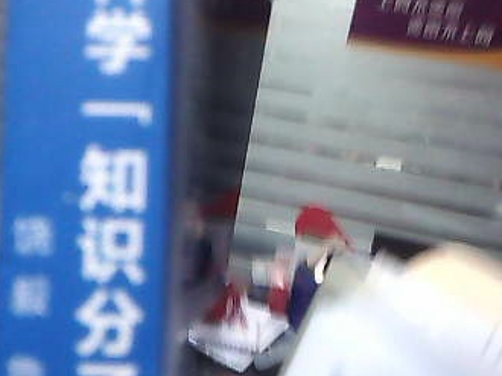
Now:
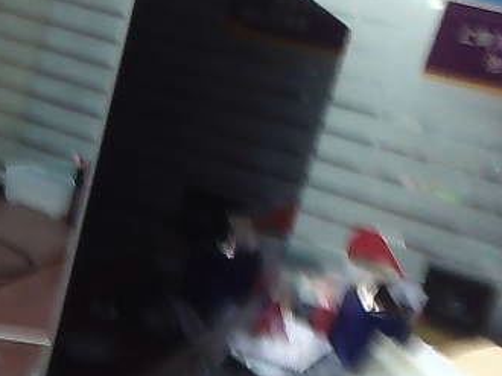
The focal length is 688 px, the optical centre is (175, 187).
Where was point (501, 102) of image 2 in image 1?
[426, 66]
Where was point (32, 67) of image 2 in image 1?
out of view
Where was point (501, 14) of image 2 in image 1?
out of view
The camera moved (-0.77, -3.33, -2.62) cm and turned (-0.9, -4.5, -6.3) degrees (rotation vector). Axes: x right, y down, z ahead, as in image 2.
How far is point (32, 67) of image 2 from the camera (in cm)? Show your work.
Same point in image 1: out of view, so can't triangulate
Depth ≈ 166.9 cm
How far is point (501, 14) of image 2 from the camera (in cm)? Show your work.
Same point in image 1: out of view, so can't triangulate
Depth ≈ 127.6 cm
